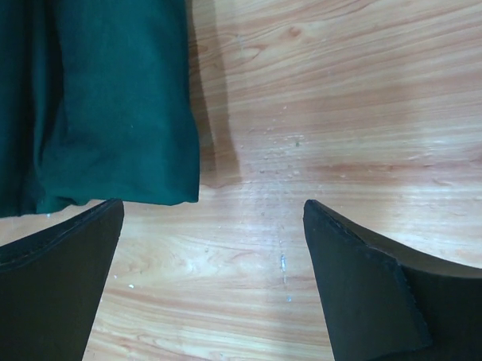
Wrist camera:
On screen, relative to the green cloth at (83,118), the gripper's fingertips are lower.
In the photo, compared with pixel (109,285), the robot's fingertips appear higher.
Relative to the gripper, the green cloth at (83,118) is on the left.
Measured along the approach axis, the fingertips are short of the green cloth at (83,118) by 139 mm.
